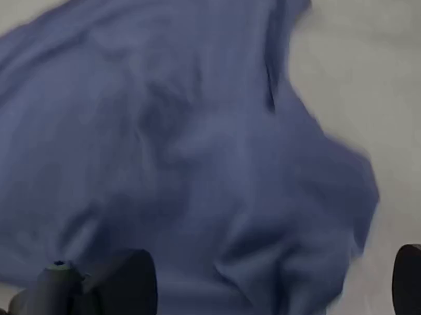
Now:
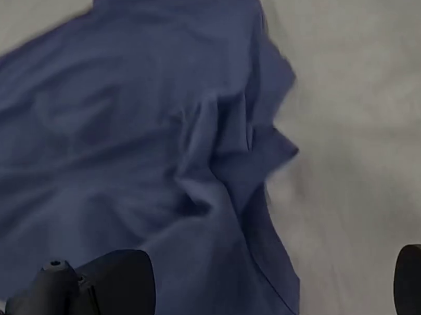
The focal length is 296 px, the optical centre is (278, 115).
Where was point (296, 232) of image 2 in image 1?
[322, 92]
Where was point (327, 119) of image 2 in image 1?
[339, 27]
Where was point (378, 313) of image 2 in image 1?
[391, 145]
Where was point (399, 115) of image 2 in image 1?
[393, 25]
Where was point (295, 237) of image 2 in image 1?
[322, 95]
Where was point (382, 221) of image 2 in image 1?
[386, 86]
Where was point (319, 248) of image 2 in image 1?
[340, 101]
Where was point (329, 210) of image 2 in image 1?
[346, 79]
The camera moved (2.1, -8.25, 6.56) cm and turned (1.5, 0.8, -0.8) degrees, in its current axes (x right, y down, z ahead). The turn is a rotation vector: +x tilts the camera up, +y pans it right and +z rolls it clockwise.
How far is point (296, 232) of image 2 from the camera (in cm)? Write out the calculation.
In image 1: (322, 92)
Lens distortion: too large to triangulate
Estimated depth: about 17.1 cm
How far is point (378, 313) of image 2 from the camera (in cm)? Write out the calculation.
In image 1: (391, 145)
Lens distortion: too large to triangulate
Estimated depth: about 13.6 cm
